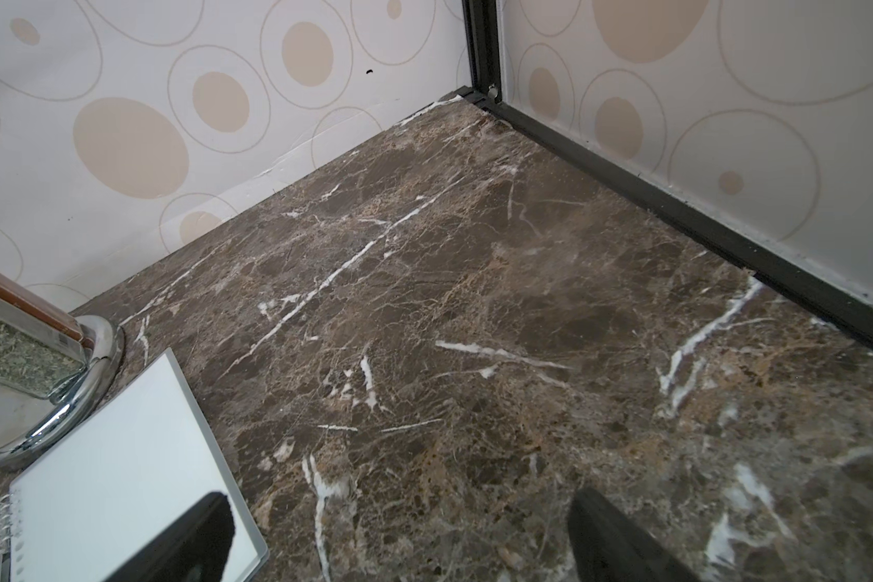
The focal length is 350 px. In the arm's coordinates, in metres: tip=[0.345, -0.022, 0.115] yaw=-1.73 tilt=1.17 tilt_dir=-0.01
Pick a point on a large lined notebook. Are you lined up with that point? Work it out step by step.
Large lined notebook: at (138, 463)
Where the gripper would land if it went straight down: (469, 554)
Error right in the picture ≈ -0.237 m
Error up in the picture ≈ 0.057 m
Picture right, in the arm's axes = (cos(yaw), sin(yaw)) = (cos(-1.73), sin(-1.73)) = (-0.159, -0.987)
Picture up, in the arm's axes = (-sin(yaw), cos(yaw)) = (0.987, -0.159)
Move = error right × picture right + error up × picture up = -0.237 × (-0.159, -0.987) + 0.057 × (0.987, -0.159) = (0.094, 0.225) m
Target = tip + move = (0.345, -0.022) + (0.094, 0.225) = (0.439, 0.203) m
Length of the move = √(0.094² + 0.225²) = 0.244 m
Lined up (within 0.02 m)? 0.244 ≥ 0.02, so no
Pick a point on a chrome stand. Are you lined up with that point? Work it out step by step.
Chrome stand: at (17, 424)
Where the gripper would land if it went straight down: (469, 554)
Error right in the picture ≈ -0.380 m
Error up in the picture ≈ 0.094 m
Picture right, in the arm's axes = (cos(yaw), sin(yaw)) = (cos(-1.73), sin(-1.73)) = (-0.159, -0.987)
Picture up, in the arm's axes = (-sin(yaw), cos(yaw)) = (0.987, -0.159)
Move = error right × picture right + error up × picture up = -0.380 × (-0.159, -0.987) + 0.094 × (0.987, -0.159) = (0.153, 0.360) m
Target = tip + move = (0.345, -0.022) + (0.153, 0.360) = (0.498, 0.338) m
Length of the move = √(0.153² + 0.360²) = 0.391 m
Lined up (within 0.02 m)? 0.391 ≥ 0.02, so no
